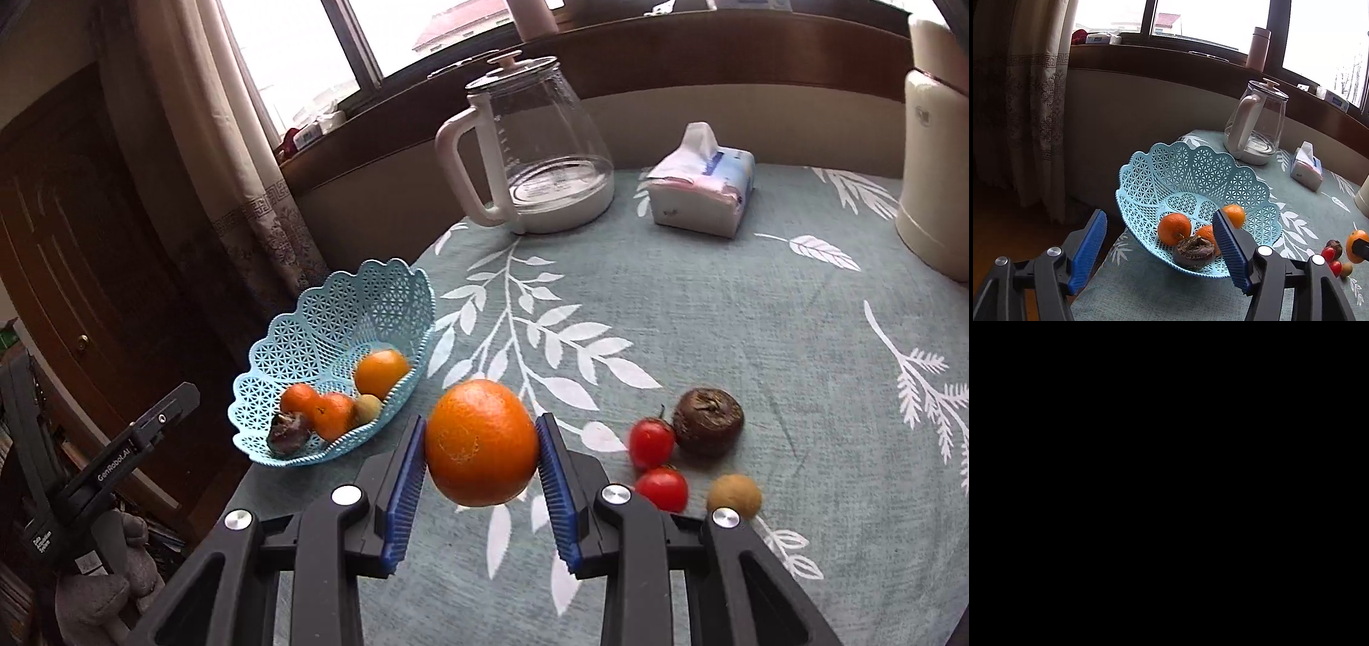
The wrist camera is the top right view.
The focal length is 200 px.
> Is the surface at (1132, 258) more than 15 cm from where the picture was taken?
yes
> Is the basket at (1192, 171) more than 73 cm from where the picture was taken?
no
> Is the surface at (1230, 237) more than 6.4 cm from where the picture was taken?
yes
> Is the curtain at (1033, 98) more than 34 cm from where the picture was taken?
yes
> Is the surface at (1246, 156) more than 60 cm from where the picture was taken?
no
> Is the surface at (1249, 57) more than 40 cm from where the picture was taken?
yes
